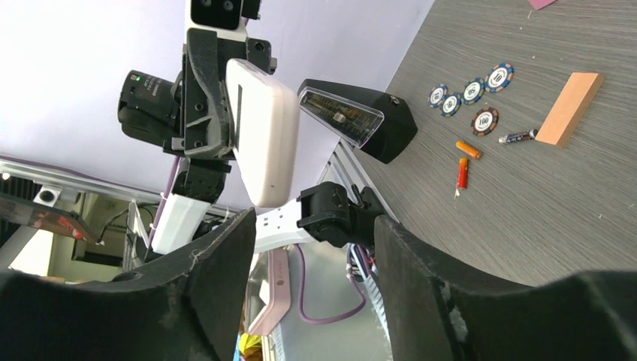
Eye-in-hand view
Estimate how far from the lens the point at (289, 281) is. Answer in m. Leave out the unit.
0.846
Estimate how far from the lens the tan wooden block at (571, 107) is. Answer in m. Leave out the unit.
0.323
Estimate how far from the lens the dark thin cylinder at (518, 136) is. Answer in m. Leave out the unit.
0.372
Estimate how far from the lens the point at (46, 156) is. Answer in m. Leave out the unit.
0.681
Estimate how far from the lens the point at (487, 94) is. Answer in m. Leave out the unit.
0.441
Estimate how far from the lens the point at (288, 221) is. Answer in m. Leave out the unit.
0.509
